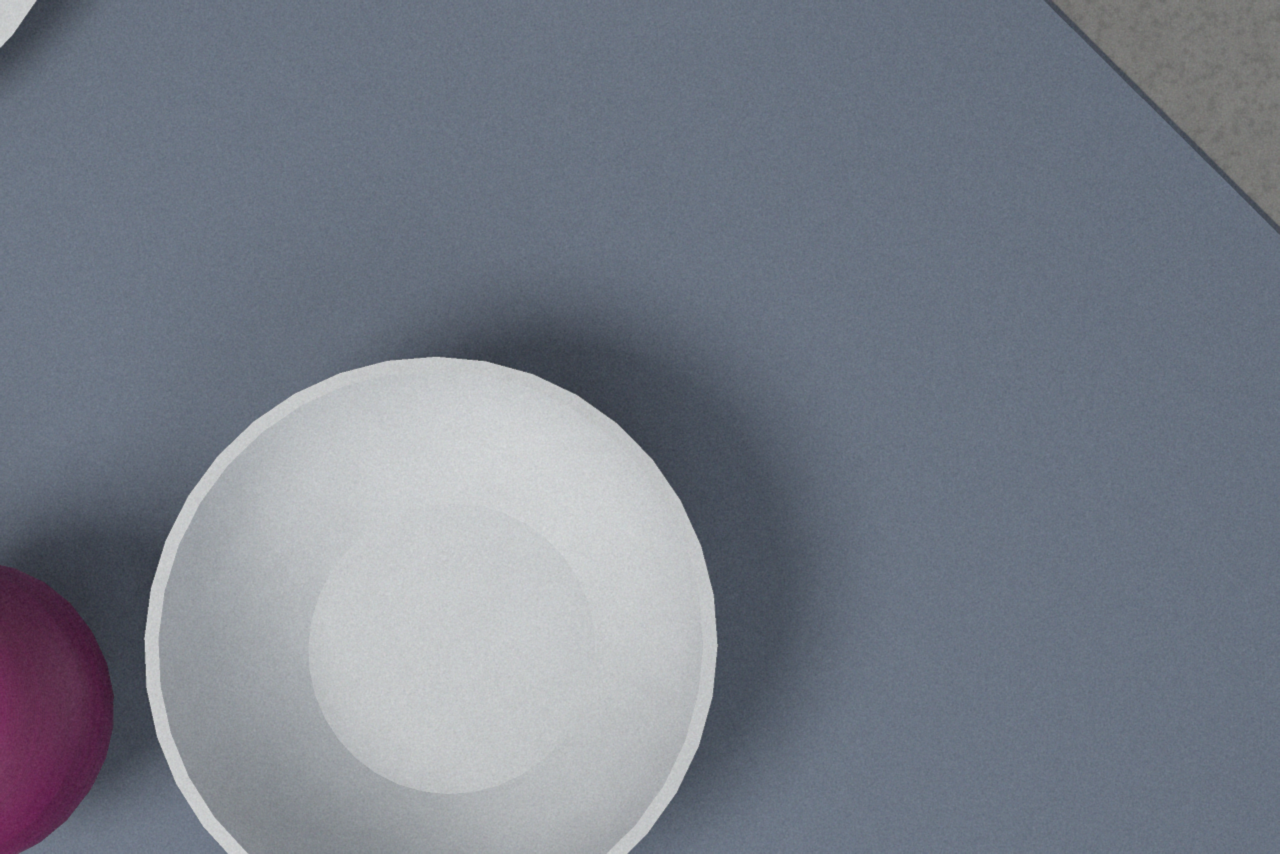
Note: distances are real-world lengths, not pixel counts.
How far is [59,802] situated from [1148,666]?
9.45 inches

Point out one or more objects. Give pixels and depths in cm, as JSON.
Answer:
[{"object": "bowl", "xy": [431, 623], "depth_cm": 52.0}]

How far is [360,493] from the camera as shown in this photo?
520mm

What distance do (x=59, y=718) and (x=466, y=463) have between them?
0.11m

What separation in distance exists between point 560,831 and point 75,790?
104 millimetres

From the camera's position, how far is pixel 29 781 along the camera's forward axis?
472 millimetres

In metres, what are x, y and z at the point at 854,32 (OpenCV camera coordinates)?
(0.050, -0.093, 0.536)

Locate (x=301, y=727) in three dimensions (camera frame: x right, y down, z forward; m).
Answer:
(-0.076, 0.068, 0.515)

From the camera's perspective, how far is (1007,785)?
511 millimetres

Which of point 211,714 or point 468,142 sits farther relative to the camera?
point 468,142

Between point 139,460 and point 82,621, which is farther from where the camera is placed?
point 139,460

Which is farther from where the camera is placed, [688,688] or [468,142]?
[468,142]

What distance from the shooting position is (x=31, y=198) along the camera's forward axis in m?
0.54

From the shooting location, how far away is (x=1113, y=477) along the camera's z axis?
51.8 cm

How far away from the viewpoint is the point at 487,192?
537 millimetres

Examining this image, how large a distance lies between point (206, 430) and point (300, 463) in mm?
35

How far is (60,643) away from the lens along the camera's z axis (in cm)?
48.1

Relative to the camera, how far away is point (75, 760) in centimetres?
48.1
